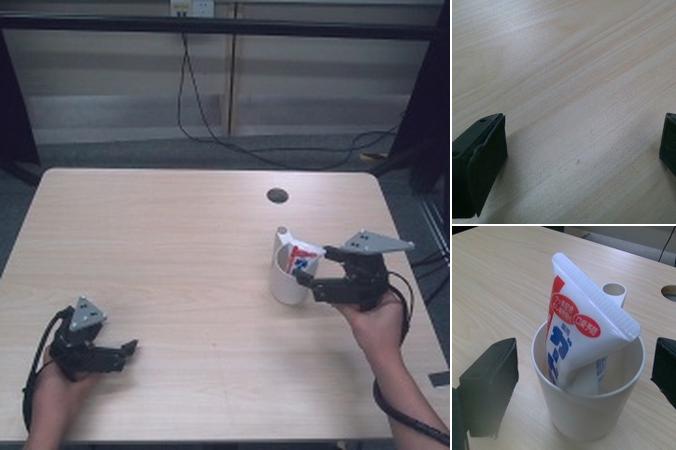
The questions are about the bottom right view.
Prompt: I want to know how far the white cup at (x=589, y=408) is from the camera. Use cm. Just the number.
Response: 12.4

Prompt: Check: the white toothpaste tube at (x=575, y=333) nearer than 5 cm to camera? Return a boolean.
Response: False

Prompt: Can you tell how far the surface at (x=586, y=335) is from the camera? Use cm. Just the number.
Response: 8.7

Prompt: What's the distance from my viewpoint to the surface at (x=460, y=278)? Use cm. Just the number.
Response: 38.6

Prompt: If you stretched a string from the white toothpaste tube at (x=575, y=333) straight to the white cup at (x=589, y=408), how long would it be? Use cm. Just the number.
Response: 5.6

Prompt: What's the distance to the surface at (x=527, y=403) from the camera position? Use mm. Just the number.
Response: 213

